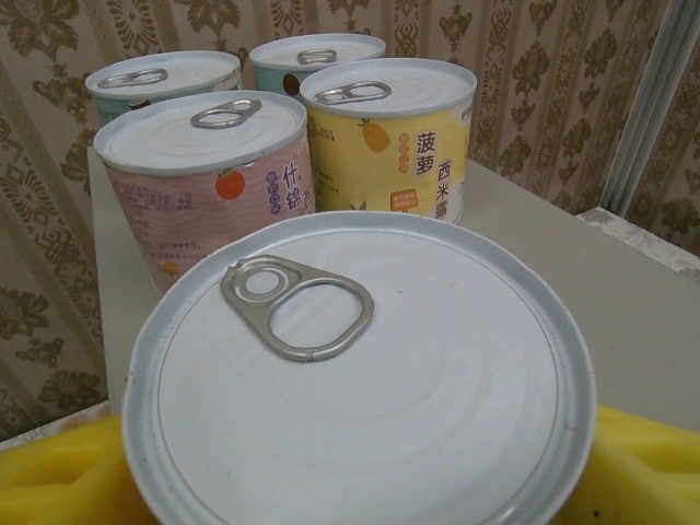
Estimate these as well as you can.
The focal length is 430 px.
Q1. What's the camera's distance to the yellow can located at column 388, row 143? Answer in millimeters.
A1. 162

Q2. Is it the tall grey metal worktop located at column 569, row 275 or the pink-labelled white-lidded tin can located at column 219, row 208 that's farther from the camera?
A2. tall grey metal worktop

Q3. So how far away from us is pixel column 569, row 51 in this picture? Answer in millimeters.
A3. 617

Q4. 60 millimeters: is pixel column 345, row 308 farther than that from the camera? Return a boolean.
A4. true

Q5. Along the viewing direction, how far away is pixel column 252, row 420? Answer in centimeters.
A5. 6.8

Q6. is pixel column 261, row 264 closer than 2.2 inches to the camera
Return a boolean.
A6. false

